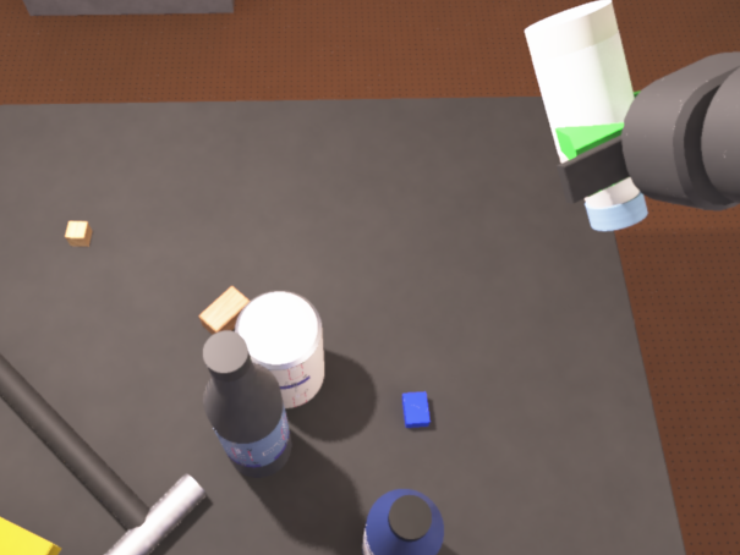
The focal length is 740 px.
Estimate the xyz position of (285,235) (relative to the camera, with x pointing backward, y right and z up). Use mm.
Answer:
(-798, -92, 45)

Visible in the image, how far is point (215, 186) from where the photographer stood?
0.824 meters

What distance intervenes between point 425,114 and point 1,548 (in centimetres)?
62.3

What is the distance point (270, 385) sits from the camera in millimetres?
554

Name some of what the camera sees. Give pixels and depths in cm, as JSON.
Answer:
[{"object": "hammer", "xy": [80, 459], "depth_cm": 65.1}, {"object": "block", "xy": [224, 312], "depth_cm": 72.4}]

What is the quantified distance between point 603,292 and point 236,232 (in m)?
0.392

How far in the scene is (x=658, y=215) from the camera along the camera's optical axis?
65.82 inches

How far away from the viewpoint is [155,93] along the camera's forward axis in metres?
1.790

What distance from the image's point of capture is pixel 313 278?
77.4 cm

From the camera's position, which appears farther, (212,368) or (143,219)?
(143,219)

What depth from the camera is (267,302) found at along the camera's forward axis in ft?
2.090

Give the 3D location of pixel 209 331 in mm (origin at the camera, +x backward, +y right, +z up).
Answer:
(-737, -161, -55)

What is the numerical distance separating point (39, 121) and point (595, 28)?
705 mm

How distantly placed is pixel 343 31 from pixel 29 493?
151.4 cm

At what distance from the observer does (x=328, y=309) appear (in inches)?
29.82

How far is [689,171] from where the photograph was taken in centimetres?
29.3
